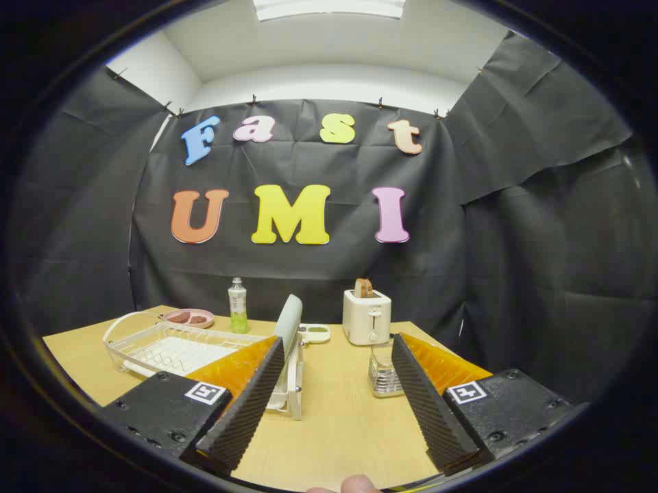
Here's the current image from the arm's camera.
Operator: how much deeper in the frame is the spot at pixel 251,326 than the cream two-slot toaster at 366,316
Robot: 12.2 centimeters
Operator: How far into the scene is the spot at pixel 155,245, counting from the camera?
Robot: 82.7 centimeters
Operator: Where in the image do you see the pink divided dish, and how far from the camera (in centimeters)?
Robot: 189,317, 66.3 centimeters
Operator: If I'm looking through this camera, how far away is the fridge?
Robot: no fridge in view
